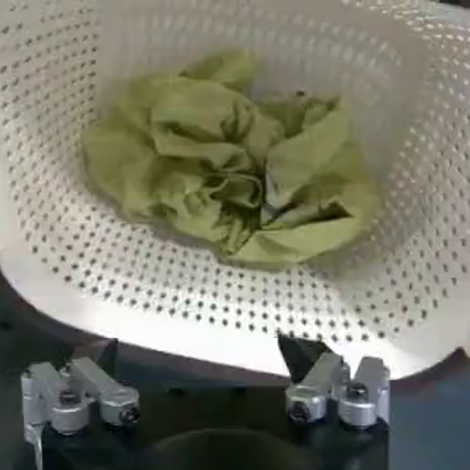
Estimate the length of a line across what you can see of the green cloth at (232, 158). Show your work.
Physical span: about 30.4 cm
Endpoints: (120, 96), (361, 230)
Apparent span = sqrt((361 - 120)^2 + (230 - 96)^2) = 276 px
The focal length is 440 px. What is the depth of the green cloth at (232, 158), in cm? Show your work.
Depth = focal length * physical span / apparent span = 440 * 30.4 / 276 = 48.5 cm
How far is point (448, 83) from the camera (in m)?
0.410
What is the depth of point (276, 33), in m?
0.445
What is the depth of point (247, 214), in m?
0.464
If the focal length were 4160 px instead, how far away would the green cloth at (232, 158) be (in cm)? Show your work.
Depth = focal length * physical span / apparent span = 4160 * 30.4 / 276 = 458.2 cm
